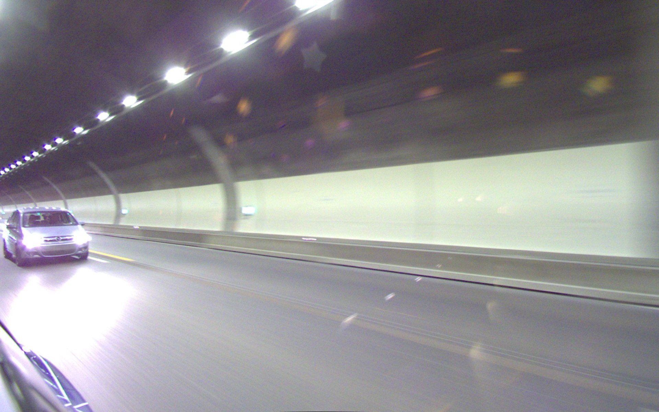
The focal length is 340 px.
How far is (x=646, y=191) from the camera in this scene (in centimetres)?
895

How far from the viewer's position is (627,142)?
29.6 feet

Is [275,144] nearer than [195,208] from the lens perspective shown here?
Yes

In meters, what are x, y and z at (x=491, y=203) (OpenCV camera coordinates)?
(5.59, -0.03, 11.45)

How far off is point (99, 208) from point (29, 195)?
34.3 metres

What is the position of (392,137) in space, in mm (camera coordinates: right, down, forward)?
(2612, -2484, 13085)

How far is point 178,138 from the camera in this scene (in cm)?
2129

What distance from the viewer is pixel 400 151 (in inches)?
520

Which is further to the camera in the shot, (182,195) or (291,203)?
(182,195)

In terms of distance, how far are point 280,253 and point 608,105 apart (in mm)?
9642

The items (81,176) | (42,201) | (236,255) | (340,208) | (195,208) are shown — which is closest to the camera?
(236,255)

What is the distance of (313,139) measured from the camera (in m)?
15.4

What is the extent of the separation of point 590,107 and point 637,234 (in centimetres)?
348

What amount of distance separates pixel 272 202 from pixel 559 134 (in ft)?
43.8

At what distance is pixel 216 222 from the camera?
22.4 meters

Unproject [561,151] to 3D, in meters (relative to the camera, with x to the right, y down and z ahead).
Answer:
(6.90, -1.50, 9.99)

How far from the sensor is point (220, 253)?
11612mm

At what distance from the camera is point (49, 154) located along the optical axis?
3496 centimetres

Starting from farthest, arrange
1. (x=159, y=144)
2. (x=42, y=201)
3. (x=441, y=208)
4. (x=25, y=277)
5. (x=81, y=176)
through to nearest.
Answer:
(x=42, y=201) > (x=81, y=176) > (x=159, y=144) > (x=441, y=208) > (x=25, y=277)

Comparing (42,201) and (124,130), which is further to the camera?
(42,201)

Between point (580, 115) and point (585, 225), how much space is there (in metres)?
2.98

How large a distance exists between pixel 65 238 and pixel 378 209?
11.3m

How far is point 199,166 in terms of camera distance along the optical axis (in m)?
22.4
